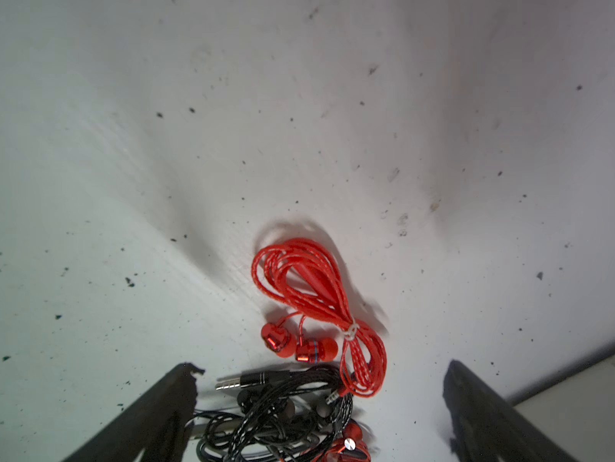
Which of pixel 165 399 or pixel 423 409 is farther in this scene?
pixel 423 409

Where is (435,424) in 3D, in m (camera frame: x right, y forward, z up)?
(0.117, 0.231, -0.164)

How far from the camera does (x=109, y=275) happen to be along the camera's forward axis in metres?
0.108

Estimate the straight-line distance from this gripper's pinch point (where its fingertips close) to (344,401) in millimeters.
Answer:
96

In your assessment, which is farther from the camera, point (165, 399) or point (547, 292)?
point (547, 292)

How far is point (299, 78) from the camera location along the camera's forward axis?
0.271 ft

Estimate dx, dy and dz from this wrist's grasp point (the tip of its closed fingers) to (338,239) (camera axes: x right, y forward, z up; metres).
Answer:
(0.009, 0.020, 0.046)

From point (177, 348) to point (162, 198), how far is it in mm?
78

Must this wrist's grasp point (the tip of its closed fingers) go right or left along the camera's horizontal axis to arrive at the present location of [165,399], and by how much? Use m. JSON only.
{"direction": "left", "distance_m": 0.047}

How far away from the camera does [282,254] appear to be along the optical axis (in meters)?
0.113

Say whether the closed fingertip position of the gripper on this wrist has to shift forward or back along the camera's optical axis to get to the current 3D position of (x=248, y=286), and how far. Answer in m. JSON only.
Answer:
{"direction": "forward", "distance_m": 0.026}

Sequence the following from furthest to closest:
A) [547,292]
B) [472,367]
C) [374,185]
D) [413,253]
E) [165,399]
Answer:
[472,367] → [547,292] → [413,253] → [374,185] → [165,399]

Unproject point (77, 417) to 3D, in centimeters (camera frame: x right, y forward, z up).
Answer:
(-12.5, 14.9, -9.5)

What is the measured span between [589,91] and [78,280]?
0.217 m

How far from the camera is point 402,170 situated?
0.341 ft

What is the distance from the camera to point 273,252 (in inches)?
4.37

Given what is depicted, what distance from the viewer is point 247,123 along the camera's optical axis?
87 millimetres

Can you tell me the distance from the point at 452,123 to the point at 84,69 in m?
0.120

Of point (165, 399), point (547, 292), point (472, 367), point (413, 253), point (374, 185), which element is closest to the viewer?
point (165, 399)

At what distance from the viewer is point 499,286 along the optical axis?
0.492 feet

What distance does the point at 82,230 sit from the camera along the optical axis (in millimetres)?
97

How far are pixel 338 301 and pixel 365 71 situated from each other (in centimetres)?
8.9

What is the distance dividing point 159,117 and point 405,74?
3.21 inches

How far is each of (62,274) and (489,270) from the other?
0.202 meters

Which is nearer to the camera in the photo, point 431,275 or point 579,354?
point 431,275

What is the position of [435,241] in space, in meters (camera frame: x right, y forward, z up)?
(0.064, 0.125, -0.005)

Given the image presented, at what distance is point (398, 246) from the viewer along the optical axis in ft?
0.404
